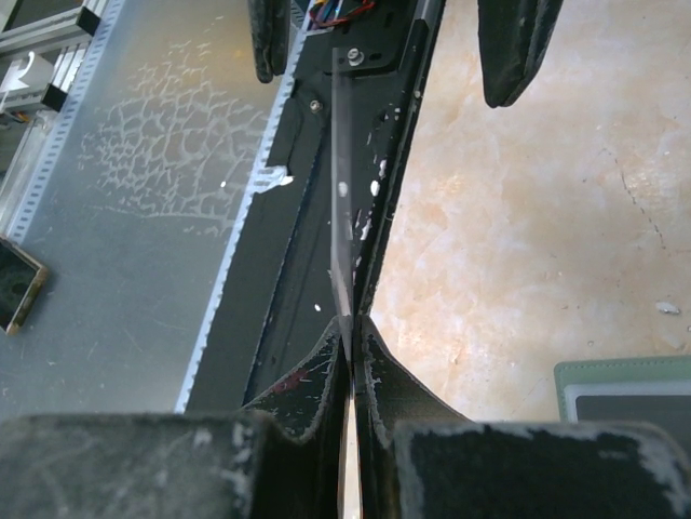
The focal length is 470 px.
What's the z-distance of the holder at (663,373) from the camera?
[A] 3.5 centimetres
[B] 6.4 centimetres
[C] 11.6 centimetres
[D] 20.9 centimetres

[D]

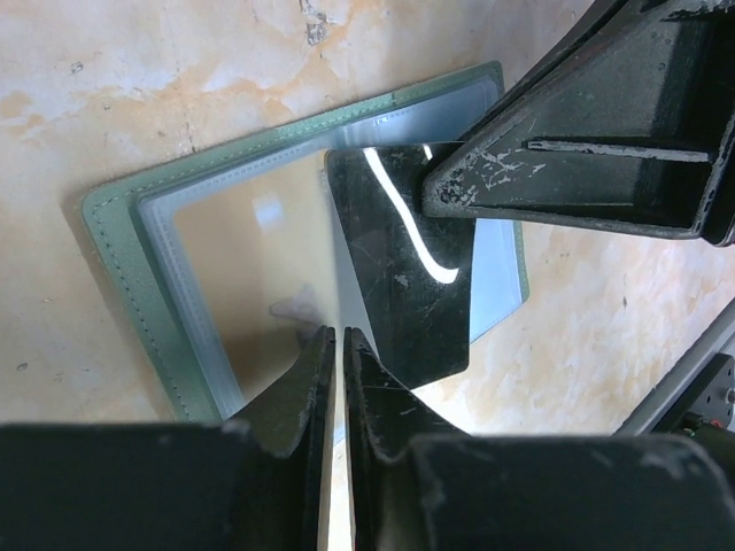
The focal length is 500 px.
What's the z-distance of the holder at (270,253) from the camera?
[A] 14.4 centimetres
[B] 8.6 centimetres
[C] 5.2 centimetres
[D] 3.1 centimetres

[A]

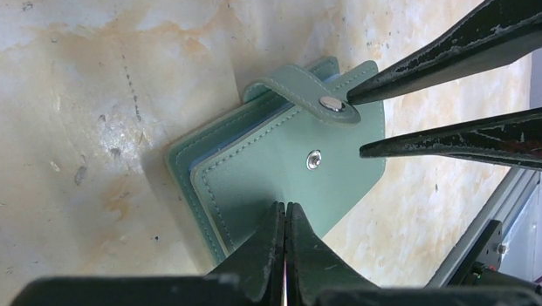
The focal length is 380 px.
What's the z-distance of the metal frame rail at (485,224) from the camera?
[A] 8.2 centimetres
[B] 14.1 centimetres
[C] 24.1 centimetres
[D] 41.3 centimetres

[D]

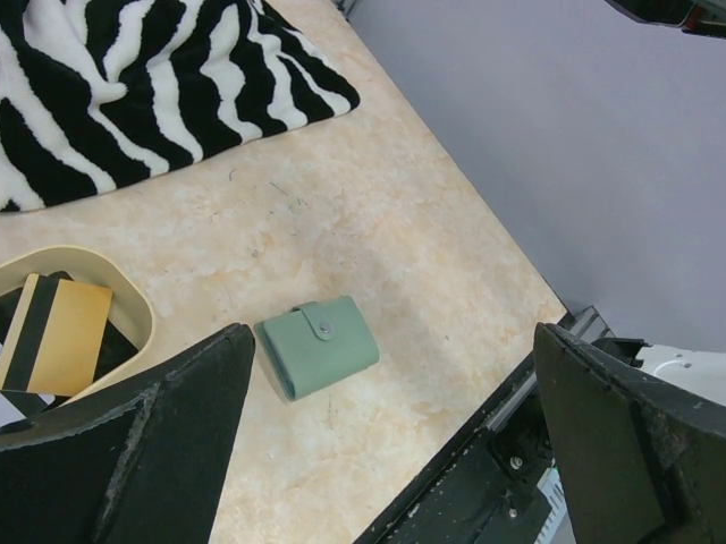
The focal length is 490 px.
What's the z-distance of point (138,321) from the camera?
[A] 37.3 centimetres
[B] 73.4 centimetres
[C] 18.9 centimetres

[A]

